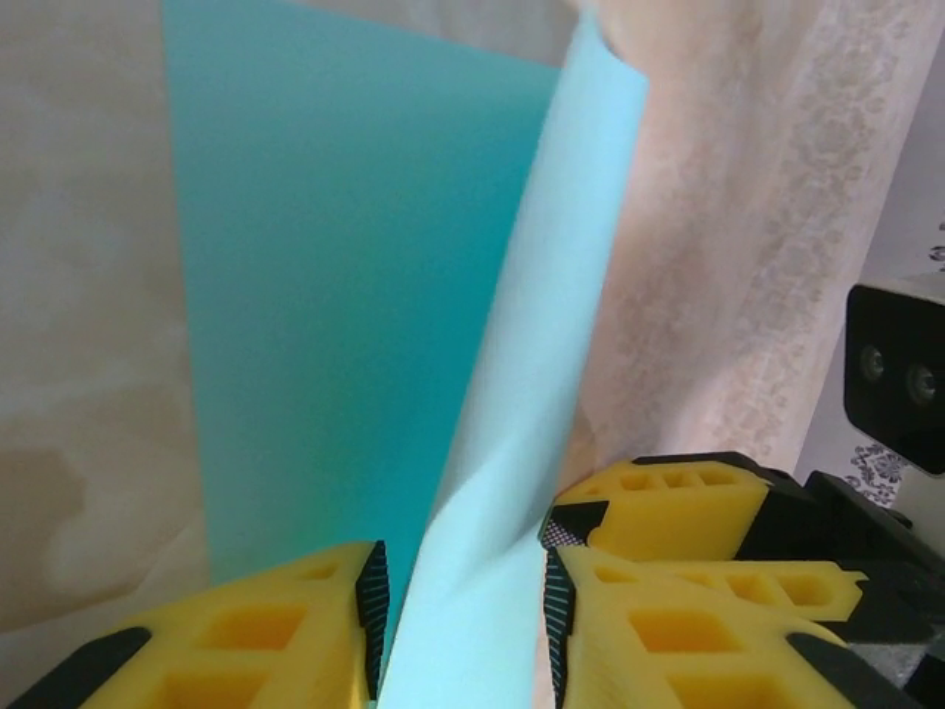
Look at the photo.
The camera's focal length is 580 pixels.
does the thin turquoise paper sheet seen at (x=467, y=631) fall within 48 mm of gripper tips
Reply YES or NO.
NO.
